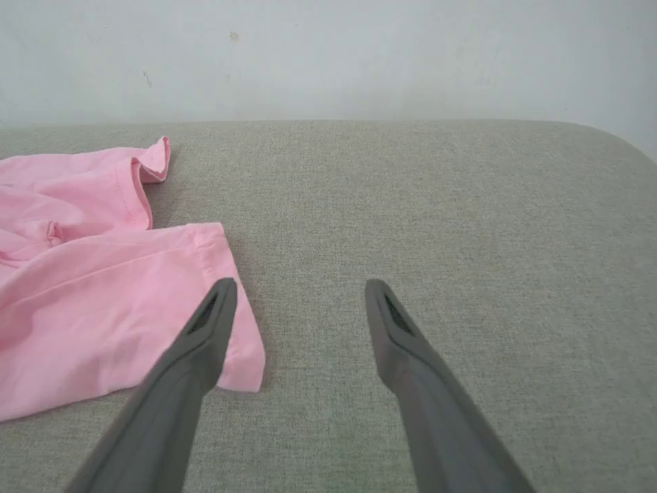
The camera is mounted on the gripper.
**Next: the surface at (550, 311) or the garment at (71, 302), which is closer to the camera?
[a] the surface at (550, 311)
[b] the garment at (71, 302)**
[b]

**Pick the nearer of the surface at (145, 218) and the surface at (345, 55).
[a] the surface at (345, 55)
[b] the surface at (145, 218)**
[b]

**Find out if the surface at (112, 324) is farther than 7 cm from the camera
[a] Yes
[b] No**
[a]

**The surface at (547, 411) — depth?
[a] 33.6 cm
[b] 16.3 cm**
[b]

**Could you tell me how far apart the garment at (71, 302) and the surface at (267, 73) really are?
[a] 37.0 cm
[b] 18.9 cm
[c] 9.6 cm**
[a]

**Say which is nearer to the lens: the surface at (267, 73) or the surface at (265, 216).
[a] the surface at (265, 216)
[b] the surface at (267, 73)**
[a]

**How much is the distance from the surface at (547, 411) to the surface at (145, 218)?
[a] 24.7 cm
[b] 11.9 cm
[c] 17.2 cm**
[a]

